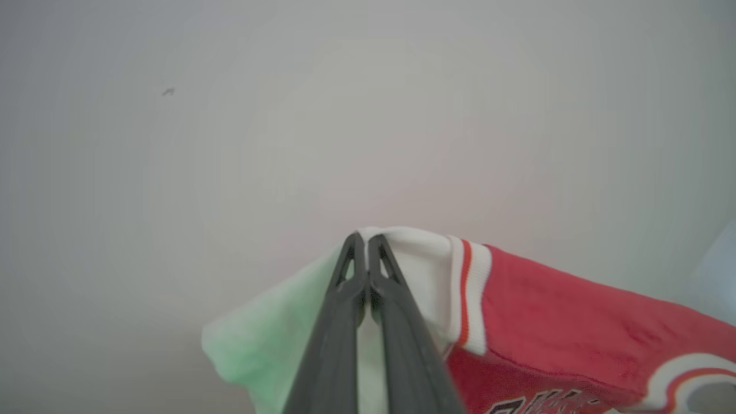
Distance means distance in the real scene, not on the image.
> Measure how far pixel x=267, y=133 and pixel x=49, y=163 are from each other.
Around 14.9 cm.
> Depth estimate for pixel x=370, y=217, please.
It's 24.0 cm away.
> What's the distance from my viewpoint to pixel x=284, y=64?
I'd estimate 19.7 cm.
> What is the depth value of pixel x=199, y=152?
It's about 20.1 cm away.
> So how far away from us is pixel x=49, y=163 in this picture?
18.3 cm.
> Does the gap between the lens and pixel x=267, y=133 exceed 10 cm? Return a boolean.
true
